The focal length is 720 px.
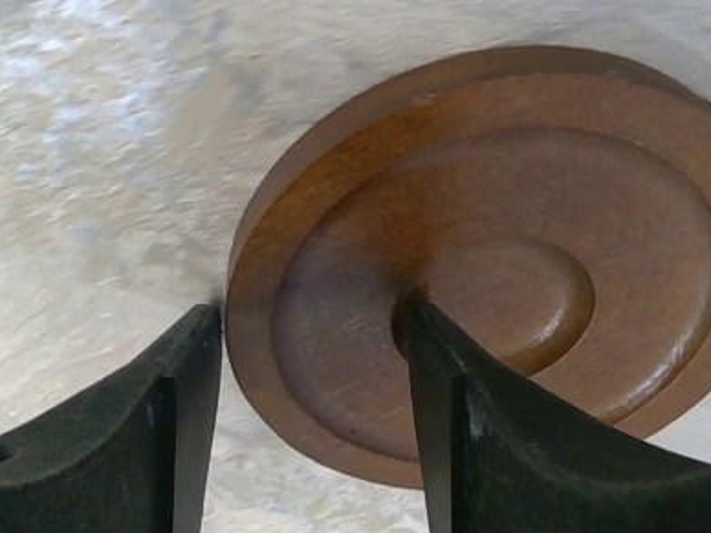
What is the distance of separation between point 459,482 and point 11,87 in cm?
9.5

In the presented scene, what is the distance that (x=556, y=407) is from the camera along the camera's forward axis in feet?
0.306

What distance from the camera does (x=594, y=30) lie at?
119 millimetres

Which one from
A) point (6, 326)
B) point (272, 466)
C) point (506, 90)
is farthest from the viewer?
point (272, 466)

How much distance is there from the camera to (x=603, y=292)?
147 mm

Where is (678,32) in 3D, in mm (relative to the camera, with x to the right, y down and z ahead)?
(54, -39, 121)

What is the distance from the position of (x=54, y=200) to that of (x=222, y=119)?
3.7 cm

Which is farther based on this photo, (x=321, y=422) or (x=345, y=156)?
(x=321, y=422)

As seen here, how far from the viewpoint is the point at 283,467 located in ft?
0.615

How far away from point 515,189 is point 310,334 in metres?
0.051

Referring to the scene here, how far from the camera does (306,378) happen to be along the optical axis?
0.520ft

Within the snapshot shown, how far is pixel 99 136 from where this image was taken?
12.4 centimetres

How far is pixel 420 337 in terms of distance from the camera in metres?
0.132

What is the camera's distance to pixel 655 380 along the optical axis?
0.536 ft

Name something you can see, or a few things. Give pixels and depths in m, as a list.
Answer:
- ringed coaster (579, 250): 0.141 m

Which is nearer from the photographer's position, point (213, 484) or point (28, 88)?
point (28, 88)

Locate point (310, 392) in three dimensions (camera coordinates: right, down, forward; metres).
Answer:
(-0.010, 0.028, 0.162)

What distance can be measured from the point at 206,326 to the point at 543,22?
0.079 meters
